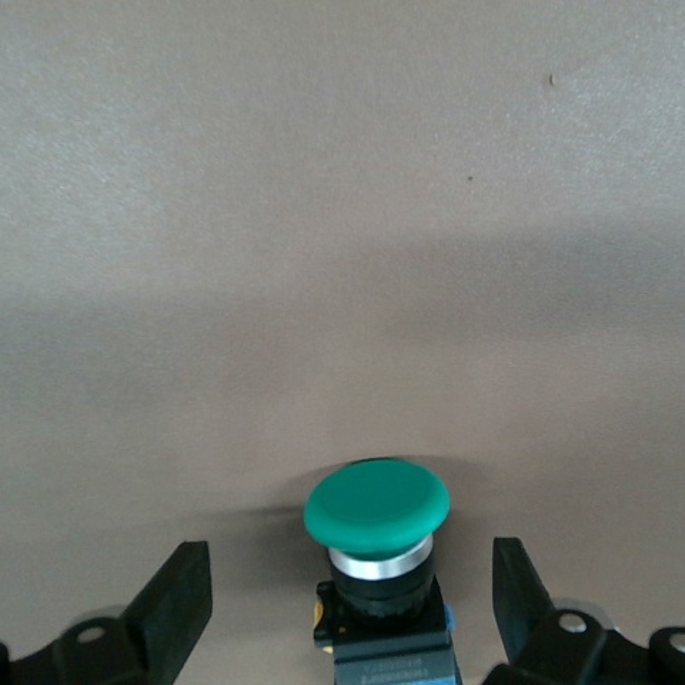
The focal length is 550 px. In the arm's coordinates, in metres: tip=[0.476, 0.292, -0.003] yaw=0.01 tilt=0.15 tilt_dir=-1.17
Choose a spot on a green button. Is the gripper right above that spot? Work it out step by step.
Green button: at (373, 507)
Where the gripper would land: (353, 557)
Offset right in the image ≈ 0.006 m
Offset up in the image ≈ 0.024 m
Image right, in the arm's axes = (cos(yaw), sin(yaw)) = (cos(0.01), sin(0.01)) = (1.000, 0.010)
Image up, in the arm's axes = (-sin(yaw), cos(yaw)) = (-0.010, 1.000)
Move = offset right · image right + offset up · image up = 0.006 · (1.000, 0.010) + 0.024 · (-0.010, 1.000) = (0.006, 0.024) m
Target = tip + move = (0.476, 0.292) + (0.006, 0.024) = (0.482, 0.316) m
Distance to move = √(0.006² + 0.024²) = 0.025 m
Lined up (within 0.02 m)? 0.025 ≥ 0.02, so no
